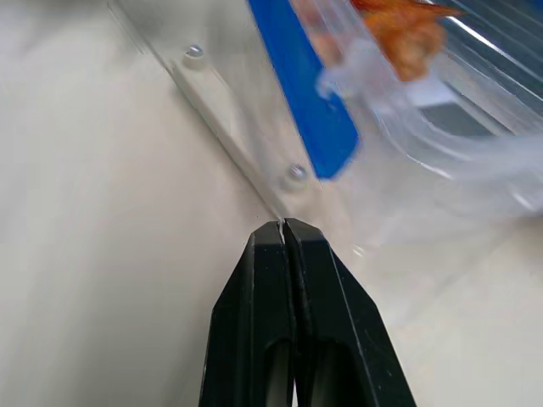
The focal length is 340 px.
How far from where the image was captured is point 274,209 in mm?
161

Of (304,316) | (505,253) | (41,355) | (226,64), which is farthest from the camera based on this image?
(226,64)

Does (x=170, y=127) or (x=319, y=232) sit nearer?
(x=319, y=232)

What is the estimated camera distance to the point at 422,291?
15.2 centimetres

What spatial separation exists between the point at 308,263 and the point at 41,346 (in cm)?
12.7

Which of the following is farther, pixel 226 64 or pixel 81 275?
pixel 226 64

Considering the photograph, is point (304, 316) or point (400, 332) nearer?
point (304, 316)

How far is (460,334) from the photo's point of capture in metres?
0.146

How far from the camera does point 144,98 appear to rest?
21.3 cm

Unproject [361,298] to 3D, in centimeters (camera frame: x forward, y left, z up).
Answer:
(6.4, -1.8, -1.8)

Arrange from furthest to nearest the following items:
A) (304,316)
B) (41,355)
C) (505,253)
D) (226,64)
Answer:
(226,64) > (505,253) > (41,355) > (304,316)

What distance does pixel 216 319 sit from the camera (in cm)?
6.0

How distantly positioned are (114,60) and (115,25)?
0.136ft

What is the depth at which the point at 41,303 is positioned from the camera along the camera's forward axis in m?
0.142

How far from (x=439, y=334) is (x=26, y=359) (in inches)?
6.74

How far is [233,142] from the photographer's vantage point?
0.171 m

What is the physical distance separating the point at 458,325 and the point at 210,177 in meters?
0.140

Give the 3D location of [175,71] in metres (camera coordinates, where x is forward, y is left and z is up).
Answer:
(0.191, 0.053, 0.075)

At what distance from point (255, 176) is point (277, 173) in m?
0.011

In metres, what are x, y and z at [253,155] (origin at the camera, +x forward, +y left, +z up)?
(0.165, 0.007, 0.023)

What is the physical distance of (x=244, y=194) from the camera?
177 millimetres

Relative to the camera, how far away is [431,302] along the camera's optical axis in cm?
15.0
